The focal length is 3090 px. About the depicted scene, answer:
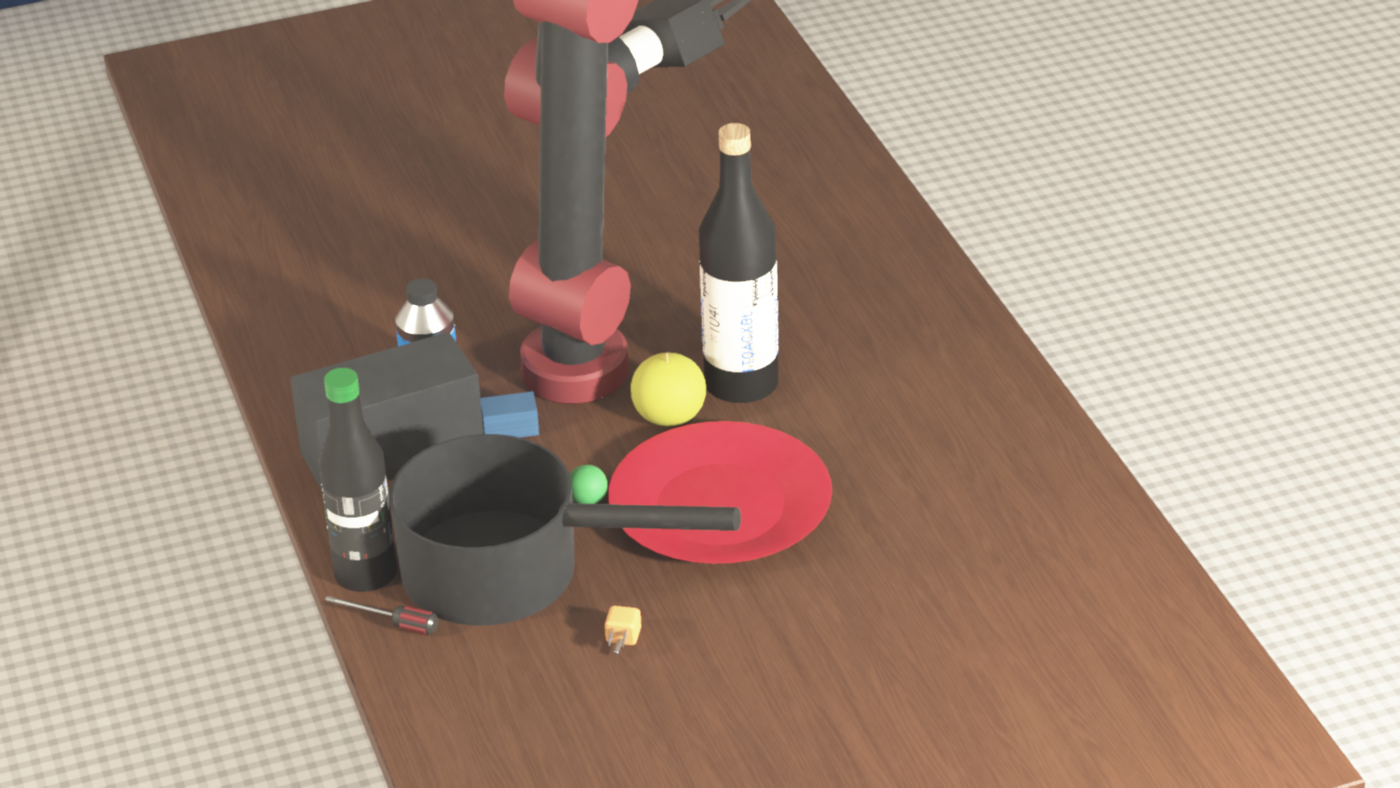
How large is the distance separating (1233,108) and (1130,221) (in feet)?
1.228

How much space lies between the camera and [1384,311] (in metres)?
4.558

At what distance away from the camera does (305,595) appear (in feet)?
13.538

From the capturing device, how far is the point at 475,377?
301.5 centimetres

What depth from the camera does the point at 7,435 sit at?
14.510 feet

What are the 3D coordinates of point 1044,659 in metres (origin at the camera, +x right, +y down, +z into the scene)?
(0.313, 0.242, 2.808)

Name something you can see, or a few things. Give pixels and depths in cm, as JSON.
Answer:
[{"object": "plate", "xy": [726, 476], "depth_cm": 302.5}, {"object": "plug", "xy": [622, 626], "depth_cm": 282.6}]

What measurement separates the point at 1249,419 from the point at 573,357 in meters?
1.540

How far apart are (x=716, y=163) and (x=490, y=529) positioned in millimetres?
673

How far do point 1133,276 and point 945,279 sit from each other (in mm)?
1420

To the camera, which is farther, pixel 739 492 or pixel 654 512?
pixel 739 492

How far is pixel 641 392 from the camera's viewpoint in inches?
120.57

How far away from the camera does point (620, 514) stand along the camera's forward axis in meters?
2.830

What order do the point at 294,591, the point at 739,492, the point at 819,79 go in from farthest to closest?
the point at 294,591 → the point at 819,79 → the point at 739,492

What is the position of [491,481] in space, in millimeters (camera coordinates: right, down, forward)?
(-201, 84, 2973)

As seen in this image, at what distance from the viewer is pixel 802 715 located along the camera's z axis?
2.760m

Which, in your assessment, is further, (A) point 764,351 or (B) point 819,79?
(B) point 819,79

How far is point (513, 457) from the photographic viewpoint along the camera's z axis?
2.951 meters
